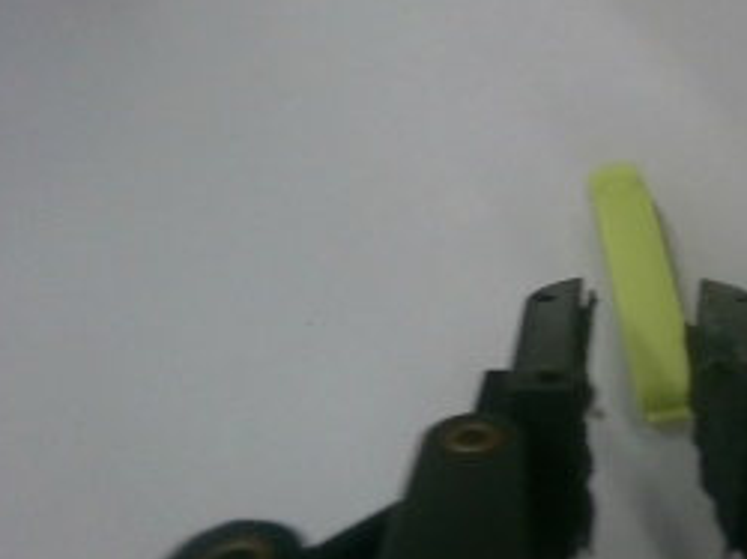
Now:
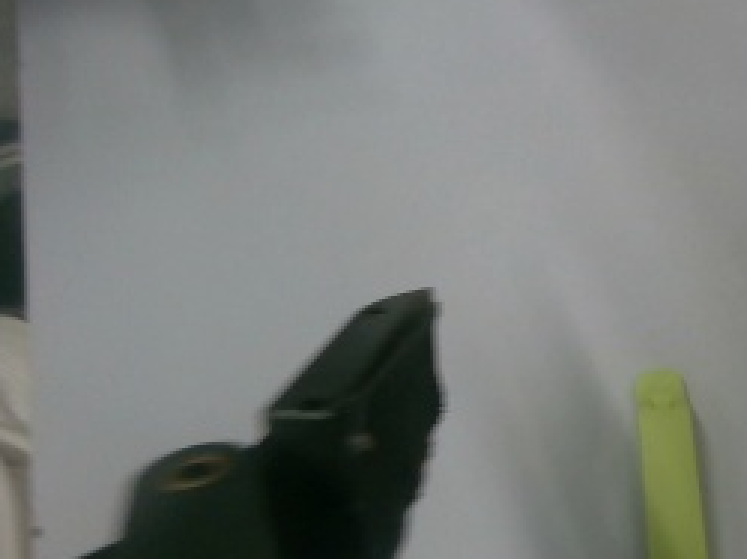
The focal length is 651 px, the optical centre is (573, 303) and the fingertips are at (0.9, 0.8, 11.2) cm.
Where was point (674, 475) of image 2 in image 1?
[638, 261]
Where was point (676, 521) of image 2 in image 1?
[643, 306]
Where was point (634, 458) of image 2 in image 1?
[600, 253]
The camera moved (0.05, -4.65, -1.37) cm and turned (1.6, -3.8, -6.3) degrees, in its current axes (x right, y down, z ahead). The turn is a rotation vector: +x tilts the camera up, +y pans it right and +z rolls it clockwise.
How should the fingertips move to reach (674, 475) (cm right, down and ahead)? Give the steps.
In image 1: (638, 261)
Lens distortion: small
Without the rotation = (638, 261) rotated by (-1.6, 3.8, 6.3) degrees = (685, 289)
Disparity in y = 289 − 475 = -186 px
Pixels from centre = 289 − 303 = -14 px
Depth = (focal length × move down − pixels from centre × move ahead) / disparity = (651 × (-4.65) − (-14) × (-1.37)) / (-186) = (-3027.15 − 19.18) / (-186) = -3046.33 / (-186) = 16.4 cm
Right of the camera = (x − centre x) × depth / focal length = (674 − 573) × 16.4 / 651 = 2.5 cm
Down from the camera = (y − centre y) × depth / focal length = (475 − 303) × 16.4 / 651 = 4.3 cm
Offset = (right, down, depth) − fingertips = (2.5, 4.3, 16.4) − (0.9, 0.8, 11.2) = (1.6, 3.5, 5.2) cm
Between the fingers? no
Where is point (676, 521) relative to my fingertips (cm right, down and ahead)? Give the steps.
In image 1: (643, 306)
Lens distortion: small
Without the rotation = (643, 306) rotated by (-1.6, 3.8, 6.3) degrees = (685, 334)
Disparity in y = 334 − 521 = -187 px
Pixels from centre = 334 − 303 = 31 px
Depth = (focal length × move down − pixels from centre × move ahead) / disparity = (651 × (-4.65) − 31 × (-1.37)) / (-187) = (-3027.15 − (-42.47)) / (-187) = -2984.68 / (-187) = 16.0 cm
Right of the camera = (x − centre x) × depth / focal length = (676 − 573) × 16.0 / 651 = 2.5 cm
Down from the camera = (y − centre y) × depth / focal length = (521 − 303) × 16.0 / 651 = 5.4 cm
Offset = (right, down, depth) − fingertips = (2.5, 5.4, 16.0) − (0.9, 0.8, 11.2) = (1.6, 4.6, 4.8) cm
Between the fingers? no
